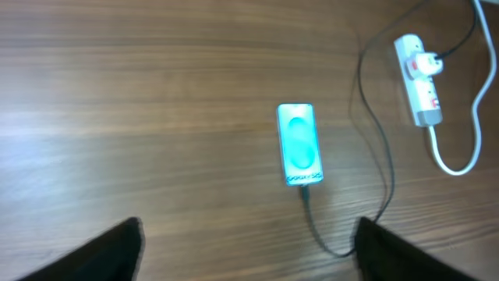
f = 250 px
I'd like the real length of the phone, please. In centimetres, please. Number only.
14.6
So how far away from us is the phone in this picture, in centimetres? Number only.
45.1
